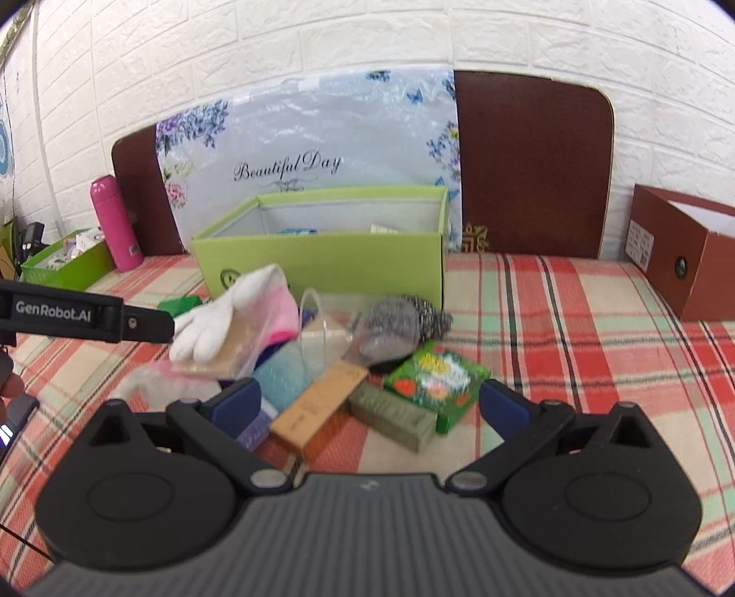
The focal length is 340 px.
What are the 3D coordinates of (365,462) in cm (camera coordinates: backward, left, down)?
(-21.2, 0.2, 11.1)

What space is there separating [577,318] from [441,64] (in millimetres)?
343

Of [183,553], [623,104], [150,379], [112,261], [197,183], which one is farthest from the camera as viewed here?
[112,261]

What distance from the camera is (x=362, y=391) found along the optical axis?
23.9cm

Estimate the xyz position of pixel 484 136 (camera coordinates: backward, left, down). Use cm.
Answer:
(-37.3, -14.5, -19.9)

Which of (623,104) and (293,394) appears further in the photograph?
(623,104)

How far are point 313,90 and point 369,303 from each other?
312mm

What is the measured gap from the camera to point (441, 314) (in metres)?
0.283

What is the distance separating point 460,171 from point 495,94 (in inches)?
4.46

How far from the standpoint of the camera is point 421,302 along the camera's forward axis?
0.290 metres

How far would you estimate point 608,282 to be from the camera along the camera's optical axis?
1.119 ft

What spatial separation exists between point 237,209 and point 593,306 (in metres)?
0.460

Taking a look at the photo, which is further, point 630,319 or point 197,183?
point 197,183

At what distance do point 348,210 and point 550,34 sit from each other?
0.376 metres

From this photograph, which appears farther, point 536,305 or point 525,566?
point 536,305

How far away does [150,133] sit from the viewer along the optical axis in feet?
1.524

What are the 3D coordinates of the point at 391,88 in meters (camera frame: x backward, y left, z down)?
(-0.366, -0.029, -0.258)

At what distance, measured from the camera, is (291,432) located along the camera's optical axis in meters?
0.210

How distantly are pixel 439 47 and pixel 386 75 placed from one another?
0.081 meters

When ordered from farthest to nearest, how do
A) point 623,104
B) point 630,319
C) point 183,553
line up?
point 623,104 → point 630,319 → point 183,553

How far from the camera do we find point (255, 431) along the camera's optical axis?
211 millimetres

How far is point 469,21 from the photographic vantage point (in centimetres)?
31.3

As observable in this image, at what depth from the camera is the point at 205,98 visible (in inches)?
17.13
